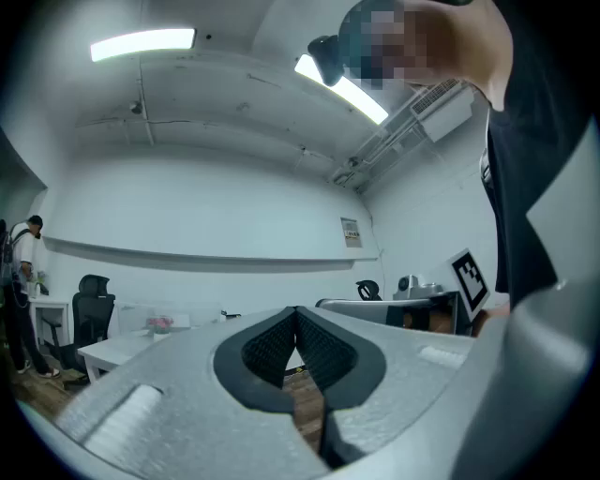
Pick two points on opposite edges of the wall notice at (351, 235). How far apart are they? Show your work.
True span ≈ 51.9 cm
Endpoints: (348, 218), (354, 247)
Span in pixels = sqrt((354 - 348)^2 + (247 - 218)^2) = 30 px
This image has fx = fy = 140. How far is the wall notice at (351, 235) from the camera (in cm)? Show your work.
Distance = focal length * true span / span in pixels = 140 * 51.9 / 30 = 242.2 cm
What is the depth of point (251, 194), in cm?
177.8
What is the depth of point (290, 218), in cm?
190.7
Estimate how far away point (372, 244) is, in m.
2.510
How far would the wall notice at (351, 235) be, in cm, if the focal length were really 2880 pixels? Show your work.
Distance = focal length * true span / span in pixels = 2880 * 51.9 / 30 = 4982.4 cm
